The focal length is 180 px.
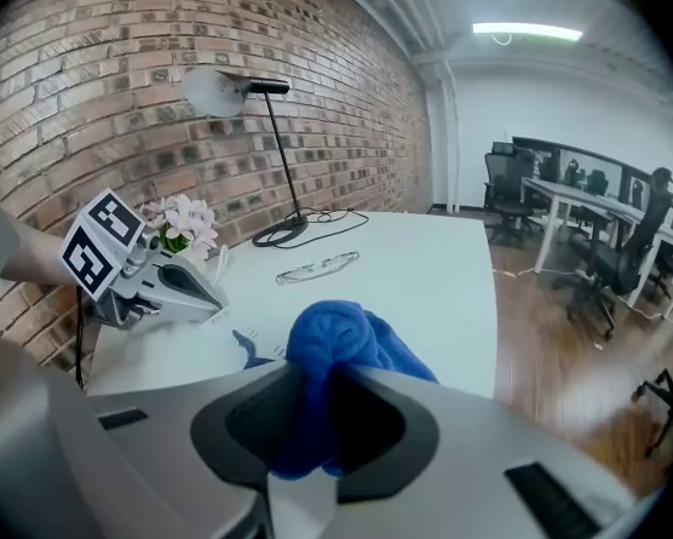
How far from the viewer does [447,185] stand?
111.17 inches

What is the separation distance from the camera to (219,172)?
0.417 meters

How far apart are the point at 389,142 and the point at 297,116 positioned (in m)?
0.997

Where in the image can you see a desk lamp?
(214, 90)

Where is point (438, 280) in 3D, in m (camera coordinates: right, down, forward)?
(0.144, 0.015, 0.241)

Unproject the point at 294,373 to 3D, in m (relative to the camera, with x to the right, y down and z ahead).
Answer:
(-0.021, 0.054, 0.085)

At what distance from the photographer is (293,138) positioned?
0.587m

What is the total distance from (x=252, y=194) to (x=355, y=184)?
2.115 feet

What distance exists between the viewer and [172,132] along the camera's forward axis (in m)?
0.280

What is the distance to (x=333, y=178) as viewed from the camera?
820 mm

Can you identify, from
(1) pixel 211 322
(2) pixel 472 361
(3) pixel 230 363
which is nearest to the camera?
(2) pixel 472 361

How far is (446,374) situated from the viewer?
130 millimetres

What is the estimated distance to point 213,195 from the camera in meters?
0.420

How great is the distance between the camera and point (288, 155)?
1.935 ft

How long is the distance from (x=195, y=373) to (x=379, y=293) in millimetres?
240

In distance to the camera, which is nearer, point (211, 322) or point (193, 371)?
point (193, 371)

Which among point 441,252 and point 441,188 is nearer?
point 441,252

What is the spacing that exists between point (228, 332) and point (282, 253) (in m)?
0.228

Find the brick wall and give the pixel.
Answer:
(80, 46)
